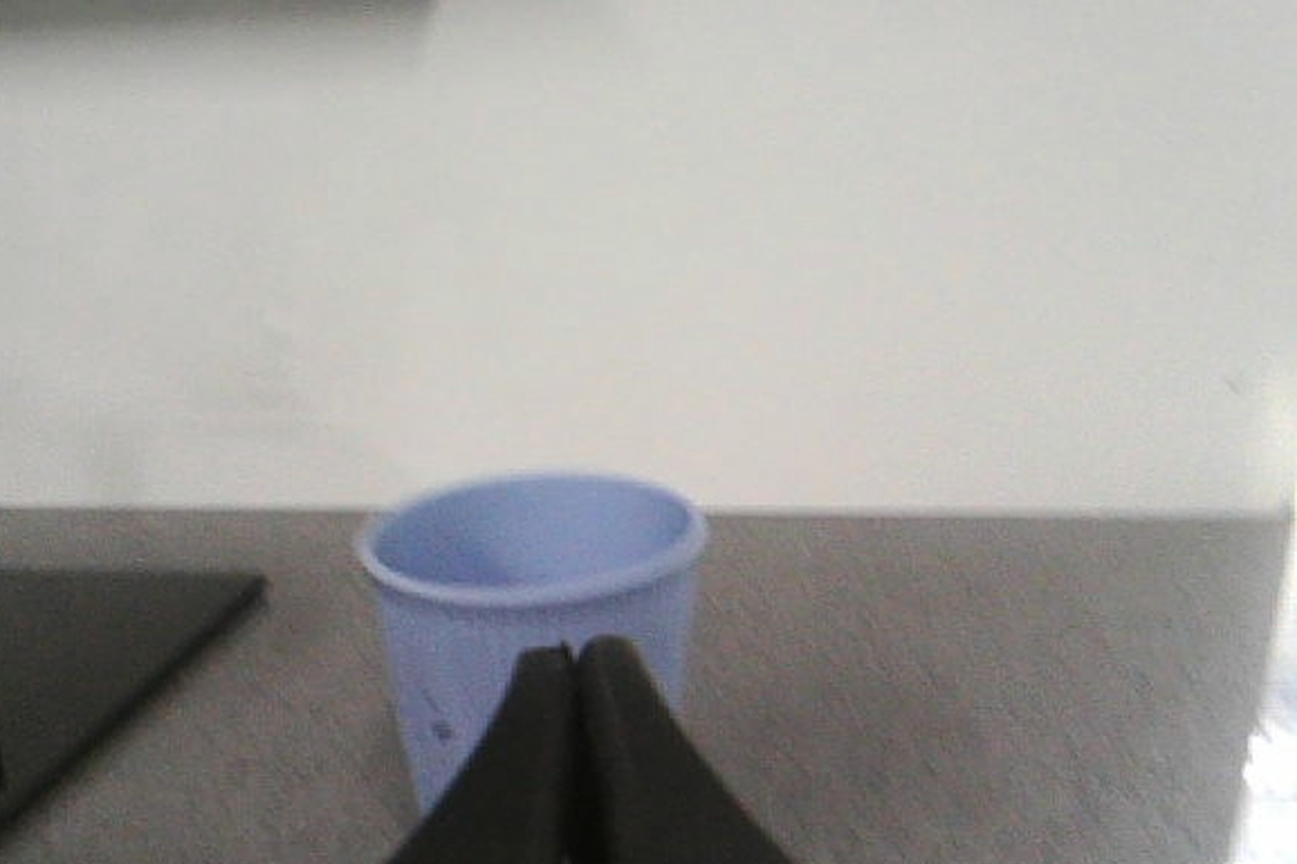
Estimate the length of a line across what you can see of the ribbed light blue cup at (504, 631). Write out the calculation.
Actual size ≈ 7.2 cm
Endpoints: (388, 661), (695, 584)
Apparent size = √((695 - 388)² + (661 - 584)²) = 317 px
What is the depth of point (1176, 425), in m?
0.52
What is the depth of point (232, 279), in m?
0.57
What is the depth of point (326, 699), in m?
0.41
